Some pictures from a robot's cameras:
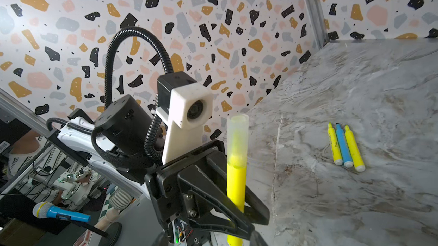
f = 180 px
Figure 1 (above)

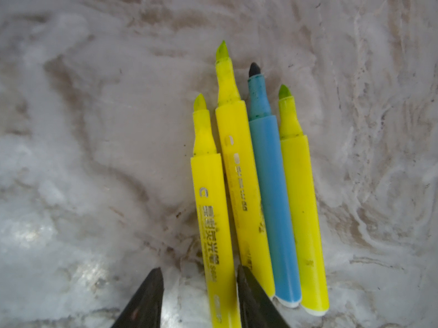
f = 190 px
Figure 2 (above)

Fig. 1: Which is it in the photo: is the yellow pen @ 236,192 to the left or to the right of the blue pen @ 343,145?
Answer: Left.
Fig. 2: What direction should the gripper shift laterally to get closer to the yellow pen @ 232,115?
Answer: Right.
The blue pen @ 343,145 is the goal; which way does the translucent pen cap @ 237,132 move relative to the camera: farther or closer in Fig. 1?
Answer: Farther.
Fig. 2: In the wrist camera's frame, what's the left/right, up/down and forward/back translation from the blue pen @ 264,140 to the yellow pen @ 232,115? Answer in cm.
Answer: 1.7 centimetres left; 1.0 centimetres up; 0.5 centimetres back.
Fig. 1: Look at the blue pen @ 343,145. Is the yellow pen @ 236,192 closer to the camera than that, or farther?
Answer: Closer.
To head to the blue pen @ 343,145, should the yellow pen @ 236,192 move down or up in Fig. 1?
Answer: Up.
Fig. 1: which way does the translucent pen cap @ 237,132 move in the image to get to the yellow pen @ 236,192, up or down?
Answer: Down.
